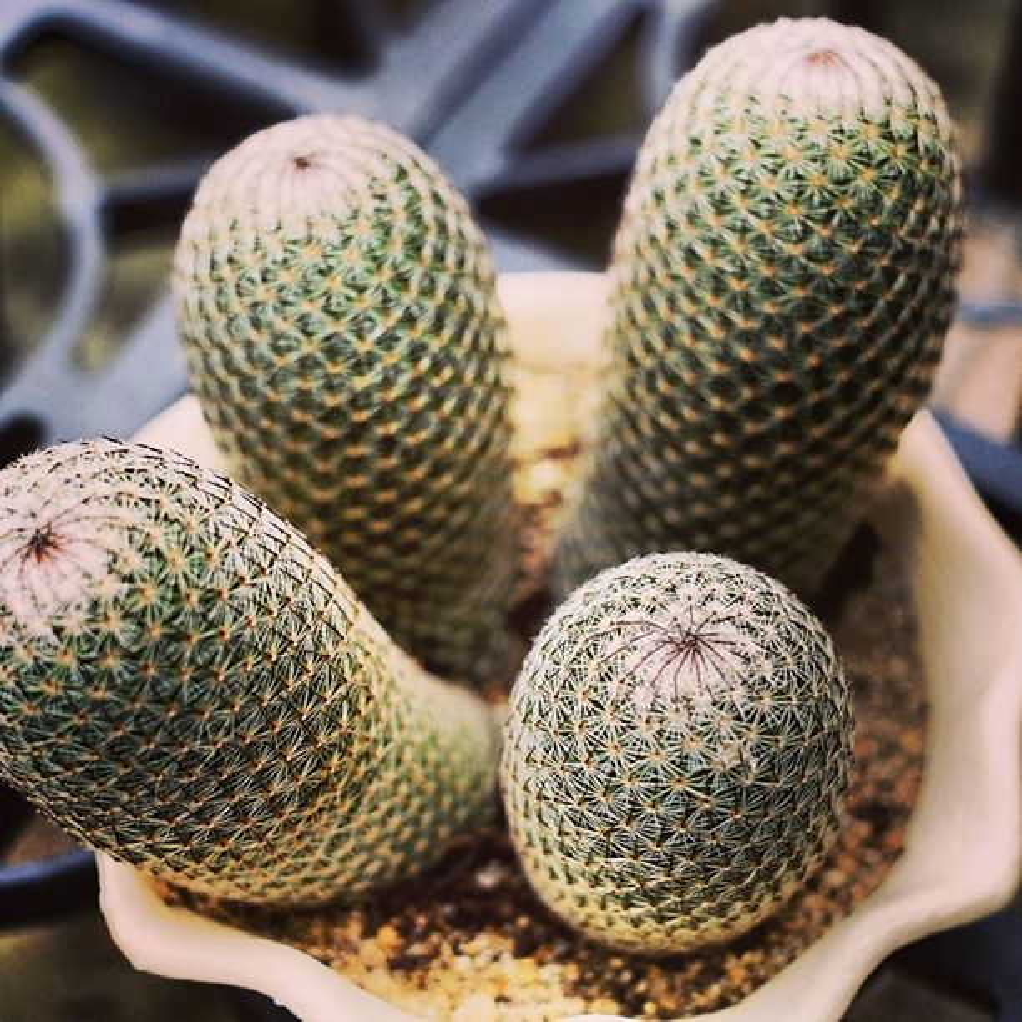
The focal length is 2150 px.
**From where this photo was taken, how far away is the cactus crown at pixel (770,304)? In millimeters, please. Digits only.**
268

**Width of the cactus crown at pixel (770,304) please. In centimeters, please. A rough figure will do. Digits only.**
4

